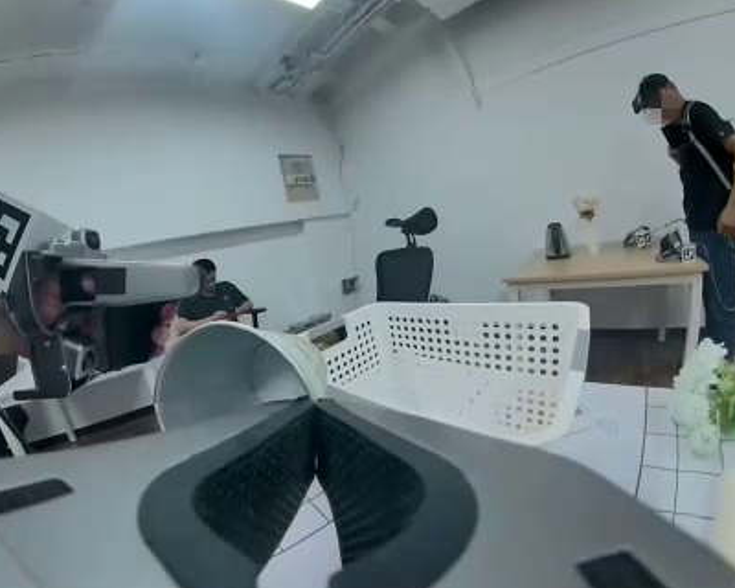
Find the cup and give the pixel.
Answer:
(226, 370)

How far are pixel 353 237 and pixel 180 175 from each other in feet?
7.156

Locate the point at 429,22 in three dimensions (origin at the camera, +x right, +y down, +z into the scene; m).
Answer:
(0.708, -2.544, 1.974)

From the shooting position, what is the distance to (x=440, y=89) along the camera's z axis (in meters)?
2.217

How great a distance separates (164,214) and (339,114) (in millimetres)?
2456

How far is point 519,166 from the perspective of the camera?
6.730 feet

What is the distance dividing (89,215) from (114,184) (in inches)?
13.61

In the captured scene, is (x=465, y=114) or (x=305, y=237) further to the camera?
(x=305, y=237)

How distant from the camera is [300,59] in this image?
2204mm

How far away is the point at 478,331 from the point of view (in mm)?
411

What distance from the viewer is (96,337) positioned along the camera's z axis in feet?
0.537

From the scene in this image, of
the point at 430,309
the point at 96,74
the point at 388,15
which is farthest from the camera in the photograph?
the point at 388,15

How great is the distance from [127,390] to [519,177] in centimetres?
377.7

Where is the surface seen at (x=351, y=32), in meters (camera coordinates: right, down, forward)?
(-0.047, -2.451, 1.981)

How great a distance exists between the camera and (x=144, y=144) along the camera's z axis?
1.745 metres

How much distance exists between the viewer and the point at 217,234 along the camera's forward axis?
2.357m

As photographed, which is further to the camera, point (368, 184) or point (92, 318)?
point (368, 184)

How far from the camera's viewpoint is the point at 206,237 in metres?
2.286
